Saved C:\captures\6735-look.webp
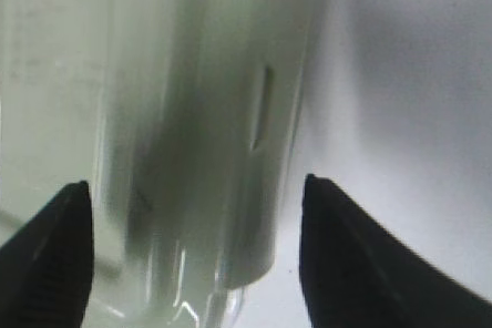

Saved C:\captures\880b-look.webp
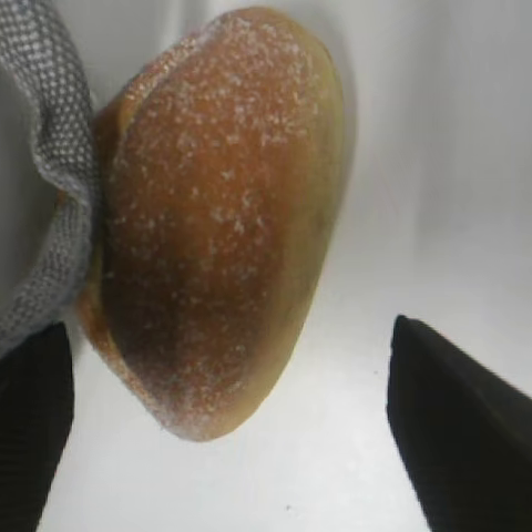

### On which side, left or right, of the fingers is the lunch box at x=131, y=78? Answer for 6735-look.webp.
left

